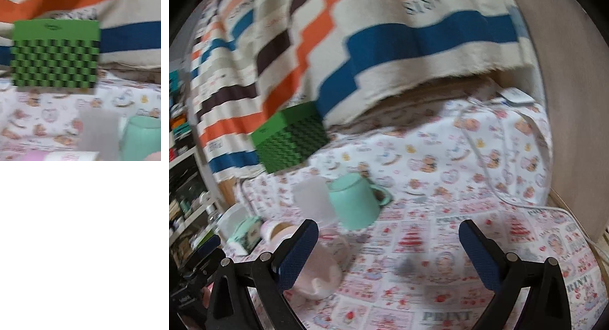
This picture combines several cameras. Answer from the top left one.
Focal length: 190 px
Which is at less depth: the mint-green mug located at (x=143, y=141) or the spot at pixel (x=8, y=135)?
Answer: the mint-green mug located at (x=143, y=141)
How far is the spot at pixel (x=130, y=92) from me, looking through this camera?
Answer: approx. 37.8 cm
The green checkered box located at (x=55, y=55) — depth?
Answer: approx. 35.4 cm
